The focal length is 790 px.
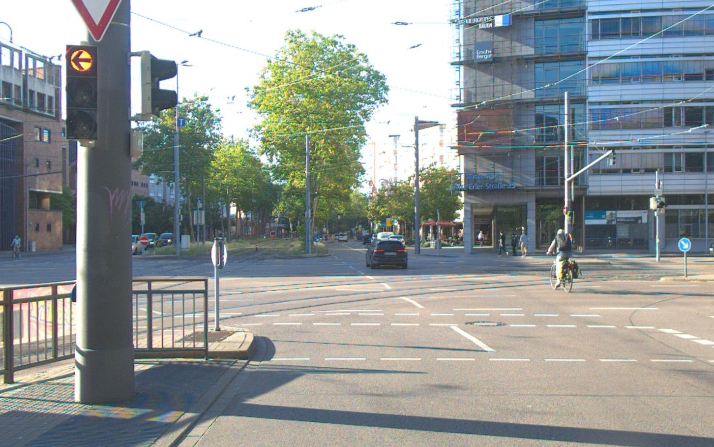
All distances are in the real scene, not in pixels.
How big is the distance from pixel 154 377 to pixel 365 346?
135 inches

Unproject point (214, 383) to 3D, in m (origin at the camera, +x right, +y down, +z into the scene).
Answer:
(-1.49, 1.60, 8.38)

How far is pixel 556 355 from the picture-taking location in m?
10.3

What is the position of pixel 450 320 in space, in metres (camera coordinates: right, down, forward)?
(1.74, 1.71, 14.61)

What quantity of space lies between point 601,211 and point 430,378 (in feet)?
185

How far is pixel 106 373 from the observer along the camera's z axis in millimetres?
7372

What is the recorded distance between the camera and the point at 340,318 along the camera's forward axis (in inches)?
590

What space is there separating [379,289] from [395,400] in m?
15.4

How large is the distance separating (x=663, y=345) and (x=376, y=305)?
300 inches

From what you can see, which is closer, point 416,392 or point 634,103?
point 416,392

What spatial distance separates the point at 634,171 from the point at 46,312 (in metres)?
56.2

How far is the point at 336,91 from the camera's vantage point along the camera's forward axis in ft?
214

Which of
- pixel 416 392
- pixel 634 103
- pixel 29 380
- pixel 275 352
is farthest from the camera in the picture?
pixel 634 103

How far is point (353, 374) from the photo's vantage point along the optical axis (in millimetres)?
8833

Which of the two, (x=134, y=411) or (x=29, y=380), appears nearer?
(x=134, y=411)

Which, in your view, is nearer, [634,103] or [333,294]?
[333,294]

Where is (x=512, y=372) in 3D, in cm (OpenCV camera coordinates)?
(178, 162, 901)

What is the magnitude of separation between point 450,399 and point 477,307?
9364 mm

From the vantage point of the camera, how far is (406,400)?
753 centimetres

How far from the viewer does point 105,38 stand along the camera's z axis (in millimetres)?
7420

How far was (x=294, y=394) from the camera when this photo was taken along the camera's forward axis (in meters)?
7.82

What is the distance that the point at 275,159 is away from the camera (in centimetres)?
6823

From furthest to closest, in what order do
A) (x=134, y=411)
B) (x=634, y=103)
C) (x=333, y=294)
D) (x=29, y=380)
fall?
(x=634, y=103)
(x=333, y=294)
(x=29, y=380)
(x=134, y=411)
